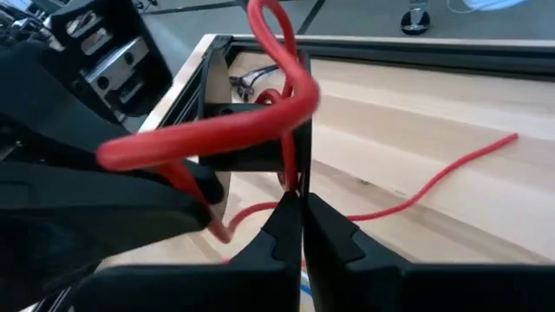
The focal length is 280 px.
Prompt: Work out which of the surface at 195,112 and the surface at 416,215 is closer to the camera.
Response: the surface at 416,215

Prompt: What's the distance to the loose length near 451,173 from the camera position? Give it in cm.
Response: roughly 24.6cm

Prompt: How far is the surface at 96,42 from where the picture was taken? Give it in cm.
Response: roughly 13.0cm

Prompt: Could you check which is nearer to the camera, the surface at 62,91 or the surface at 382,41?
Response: the surface at 62,91

